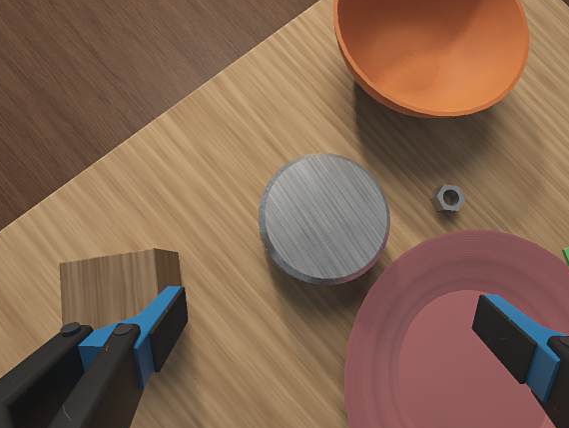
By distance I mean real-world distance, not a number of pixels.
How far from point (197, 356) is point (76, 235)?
0.116 metres

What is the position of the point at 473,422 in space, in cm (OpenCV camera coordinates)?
(12.9, 14.2, 19.3)

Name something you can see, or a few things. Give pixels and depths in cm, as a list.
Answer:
- can (323,219): 17.8 cm
- plate (443,365): 19.8 cm
- block (115,285): 15.1 cm
- bowl (431,41): 24.5 cm
- nut (452,195): 22.1 cm

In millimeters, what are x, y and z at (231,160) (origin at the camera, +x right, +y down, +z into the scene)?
(-40, -40, 217)

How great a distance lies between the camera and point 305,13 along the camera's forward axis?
0.804ft

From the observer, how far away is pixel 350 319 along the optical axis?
0.203 meters

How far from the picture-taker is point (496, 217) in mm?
226

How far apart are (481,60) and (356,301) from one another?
0.695 feet

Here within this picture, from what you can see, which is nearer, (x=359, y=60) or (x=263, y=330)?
(x=263, y=330)

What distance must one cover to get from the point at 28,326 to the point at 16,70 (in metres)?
1.050

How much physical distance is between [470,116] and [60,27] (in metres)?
1.180

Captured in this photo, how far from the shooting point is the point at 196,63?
0.920 meters

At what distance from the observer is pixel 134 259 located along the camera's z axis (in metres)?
0.154

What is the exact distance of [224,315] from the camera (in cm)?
19.7

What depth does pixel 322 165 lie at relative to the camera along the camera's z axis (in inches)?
7.27

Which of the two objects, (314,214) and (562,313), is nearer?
(314,214)

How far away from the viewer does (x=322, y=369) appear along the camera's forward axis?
0.642 feet
